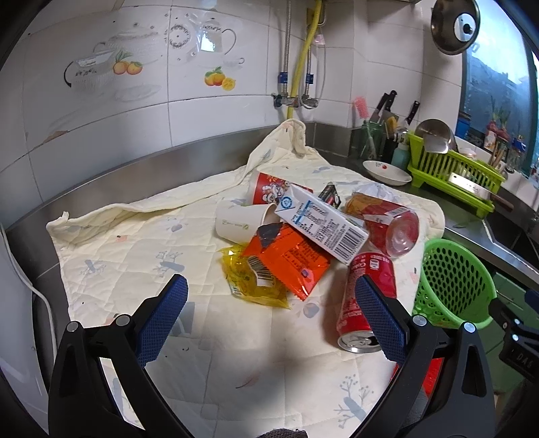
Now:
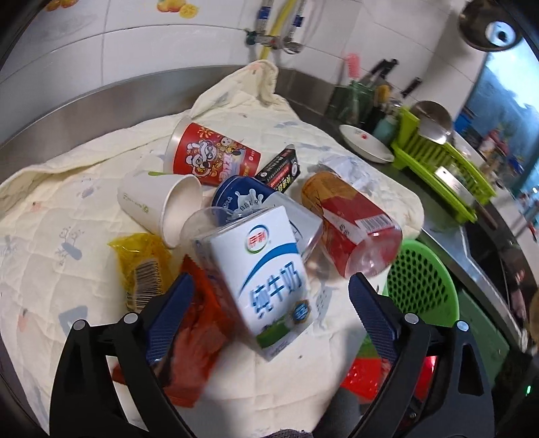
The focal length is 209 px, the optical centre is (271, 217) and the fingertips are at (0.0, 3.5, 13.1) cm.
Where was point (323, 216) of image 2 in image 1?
[364, 219]
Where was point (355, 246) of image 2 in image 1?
[388, 226]
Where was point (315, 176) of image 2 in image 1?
[352, 199]
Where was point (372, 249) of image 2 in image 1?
[399, 229]
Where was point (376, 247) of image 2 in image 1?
[403, 226]
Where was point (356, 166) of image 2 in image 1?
[381, 188]
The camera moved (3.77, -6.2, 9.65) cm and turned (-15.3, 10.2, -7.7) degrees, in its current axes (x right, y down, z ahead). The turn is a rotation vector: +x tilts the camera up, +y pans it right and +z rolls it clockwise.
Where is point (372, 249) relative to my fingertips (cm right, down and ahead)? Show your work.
Same point in image 1: (399, 229)
Lens distortion: large, but it has little effect on this depth
Without the rotation = (399, 229) rotated by (15.3, -10.2, 7.7) degrees = (354, 188)
Parallax in y = 188 - 249 = -61 px
Pixels from centre = 188 - 217 = -29 px
Depth = (focal length · move down - pixels from centre · move ahead) / parallax = (209 · (-6.2) - (-29) · 9.65) / (-61) = (-1295.8 - (-279.85)) / (-61) = -1015.95 / (-61) = 16.7 cm
Right of the camera ≈ 9.0 cm
Down from the camera ≈ 2.8 cm
Offset = (right, down, depth) - fingertips = (9.0, 2.8, 16.7) - (0.0, 3.5, 13.1) = (9.0, -0.7, 3.6) cm
Between the fingers? no
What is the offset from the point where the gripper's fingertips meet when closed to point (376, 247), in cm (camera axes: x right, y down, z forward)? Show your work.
Same point in image 1: (403, 226)
Lens distortion: large, but it has little effect on this depth
Without the rotation = (403, 226) rotated by (15.3, -10.2, 7.7) degrees = (359, 185)
Parallax in y = 185 - 247 = -62 px
Pixels from centre = 185 - 217 = -32 px
Depth = (focal length · move down - pixels from centre · move ahead) / parallax = (209 · (-6.2) - (-32) · 9.65) / (-62) = (-1295.8 - (-308.8)) / (-62) = -987 / (-62) = 15.9 cm
Right of the camera ≈ 8.8 cm
Down from the camera ≈ 2.5 cm
Offset = (right, down, depth) - fingertips = (8.8, 2.5, 15.9) - (0.0, 3.5, 13.1) = (8.8, -1.0, 2.8) cm
Between the fingers? no
